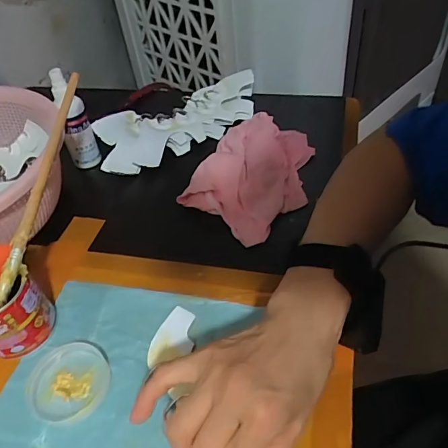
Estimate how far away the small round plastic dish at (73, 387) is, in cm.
35.3
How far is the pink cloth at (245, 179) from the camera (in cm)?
50.0
